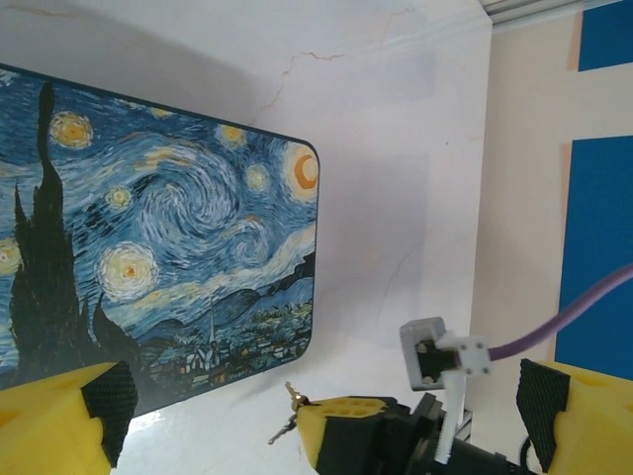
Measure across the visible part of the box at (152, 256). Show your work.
Actual size ~ 12.7 cm
Endpoints: (145, 412), (160, 107)
Size in the image = sqrt((160 - 145)**2 + (412 - 107)**2) = 305 px
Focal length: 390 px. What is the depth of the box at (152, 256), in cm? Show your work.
Depth = focal length * actual size / size in the image = 390 * 12.7 / 305 = 16.2 cm
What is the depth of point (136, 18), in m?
0.220
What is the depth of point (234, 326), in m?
0.194
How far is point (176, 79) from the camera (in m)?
0.241
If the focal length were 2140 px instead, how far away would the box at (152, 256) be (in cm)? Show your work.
Depth = focal length * actual size / size in the image = 2140 * 12.7 / 305 = 89.1 cm
